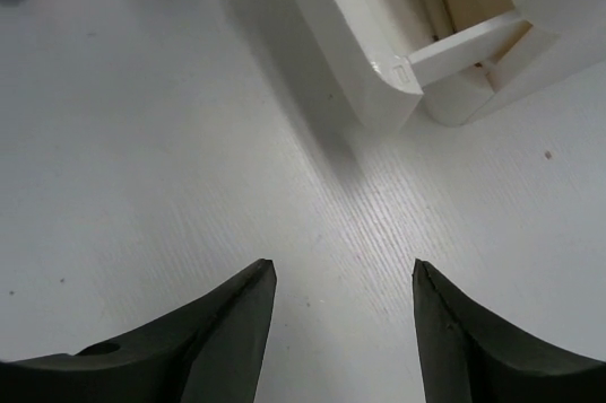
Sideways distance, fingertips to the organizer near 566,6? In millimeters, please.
right by 96 millimeters
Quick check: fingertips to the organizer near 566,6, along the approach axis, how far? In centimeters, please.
11.5 centimeters
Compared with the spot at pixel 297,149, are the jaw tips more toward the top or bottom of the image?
bottom
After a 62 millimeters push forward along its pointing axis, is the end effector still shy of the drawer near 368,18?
yes
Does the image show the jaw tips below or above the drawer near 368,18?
below
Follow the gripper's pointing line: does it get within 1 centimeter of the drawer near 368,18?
no
